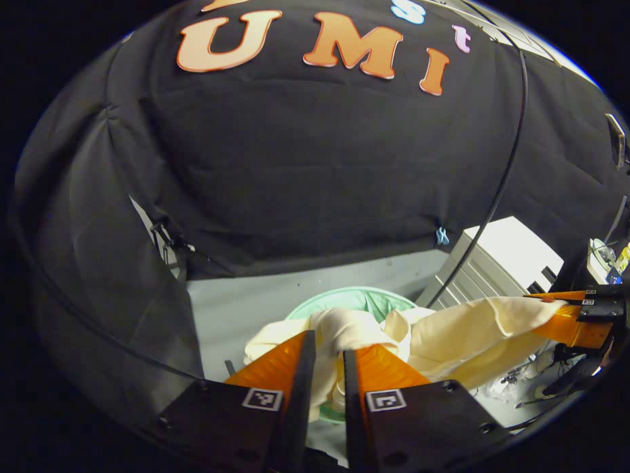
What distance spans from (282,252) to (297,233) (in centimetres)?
15.6

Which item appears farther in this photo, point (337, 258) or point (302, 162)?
point (337, 258)

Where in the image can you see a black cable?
[509, 165]

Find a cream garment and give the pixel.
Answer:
(460, 331)

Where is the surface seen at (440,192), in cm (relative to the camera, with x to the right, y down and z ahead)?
(59.5, -23.8, 89.3)

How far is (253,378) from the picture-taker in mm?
77

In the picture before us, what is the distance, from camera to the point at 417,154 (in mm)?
724

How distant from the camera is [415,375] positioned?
2.89 inches

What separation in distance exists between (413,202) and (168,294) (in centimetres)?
115.4

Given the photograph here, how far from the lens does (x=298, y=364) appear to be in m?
0.091

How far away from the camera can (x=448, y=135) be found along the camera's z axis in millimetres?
653

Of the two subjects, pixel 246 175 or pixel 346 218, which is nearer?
pixel 246 175

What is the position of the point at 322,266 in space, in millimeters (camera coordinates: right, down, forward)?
(39, 182, 1150)

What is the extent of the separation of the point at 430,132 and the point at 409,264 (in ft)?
2.994

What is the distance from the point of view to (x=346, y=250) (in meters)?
1.099

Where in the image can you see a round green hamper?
(365, 301)

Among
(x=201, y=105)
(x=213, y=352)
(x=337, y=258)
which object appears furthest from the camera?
(x=337, y=258)

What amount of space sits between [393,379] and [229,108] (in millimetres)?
726

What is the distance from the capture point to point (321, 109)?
1.857ft

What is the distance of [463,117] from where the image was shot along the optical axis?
1.916 feet
